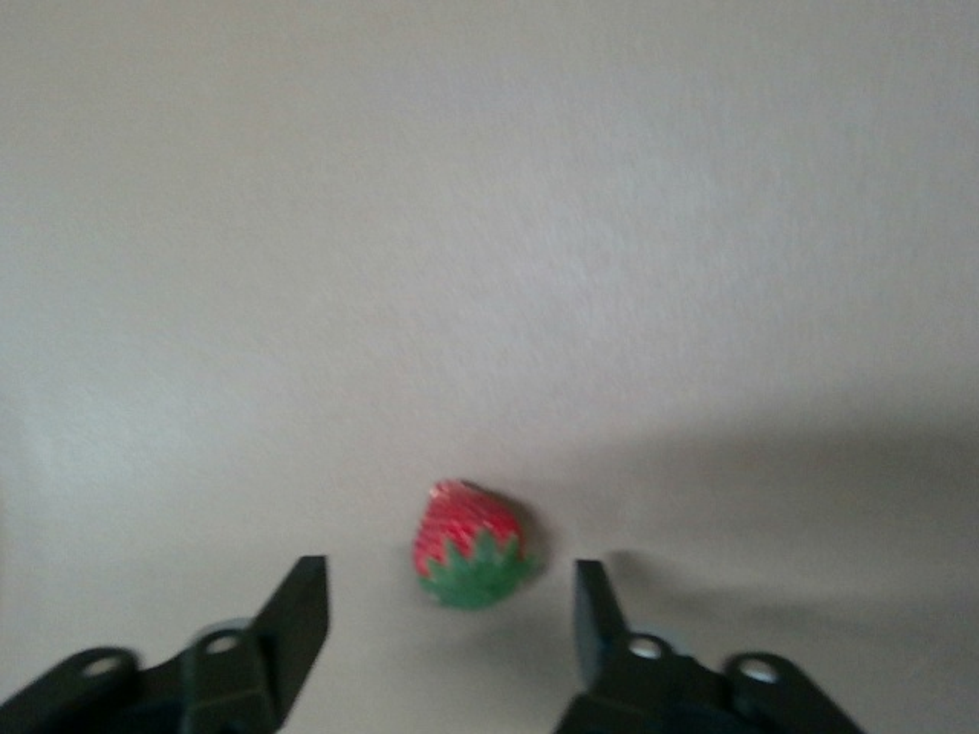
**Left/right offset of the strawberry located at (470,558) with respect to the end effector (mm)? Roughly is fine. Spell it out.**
right by four millimetres

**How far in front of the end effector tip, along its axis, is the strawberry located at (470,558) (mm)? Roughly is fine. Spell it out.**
nine millimetres

